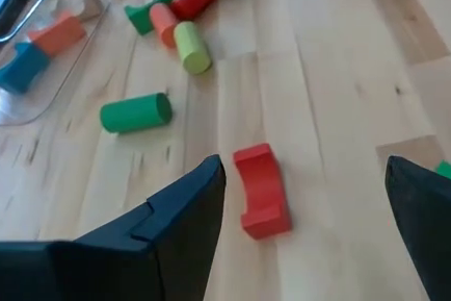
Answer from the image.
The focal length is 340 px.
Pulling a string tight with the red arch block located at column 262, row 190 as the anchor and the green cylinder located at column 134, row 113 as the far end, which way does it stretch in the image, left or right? left
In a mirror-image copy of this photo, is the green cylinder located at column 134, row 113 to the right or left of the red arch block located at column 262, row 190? right
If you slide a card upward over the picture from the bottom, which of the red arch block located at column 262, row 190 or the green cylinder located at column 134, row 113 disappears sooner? the red arch block
